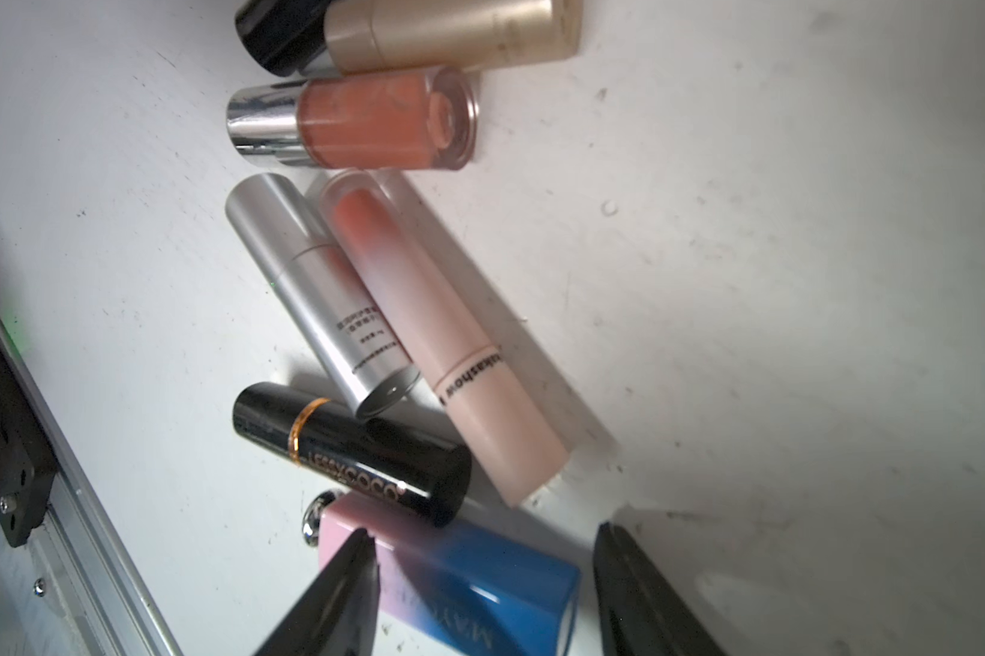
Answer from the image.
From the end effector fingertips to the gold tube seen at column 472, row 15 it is 0.113 meters.
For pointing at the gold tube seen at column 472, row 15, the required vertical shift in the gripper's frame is up.
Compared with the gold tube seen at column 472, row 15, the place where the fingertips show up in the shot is lower.
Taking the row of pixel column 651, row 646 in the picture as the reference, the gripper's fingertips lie above it.
